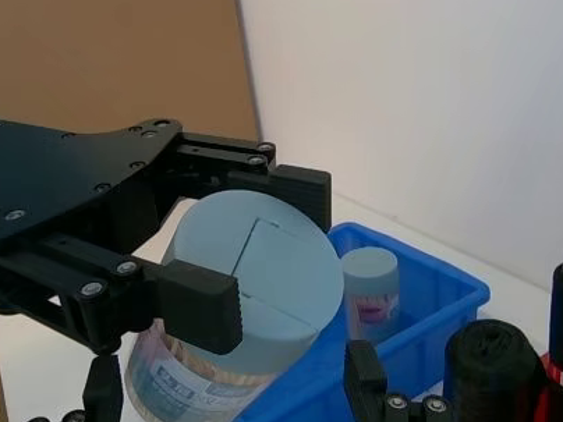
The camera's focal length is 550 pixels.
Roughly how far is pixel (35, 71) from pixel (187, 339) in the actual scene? roughly 27.6in
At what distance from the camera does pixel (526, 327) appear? roughly 20.7in
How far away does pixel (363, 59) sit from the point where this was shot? roughly 25.8in
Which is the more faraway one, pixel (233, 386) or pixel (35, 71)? pixel (35, 71)
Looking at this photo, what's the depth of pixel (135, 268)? roughly 5.1in
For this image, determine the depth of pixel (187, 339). roughly 5.2in
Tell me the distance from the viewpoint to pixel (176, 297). roughly 5.0in
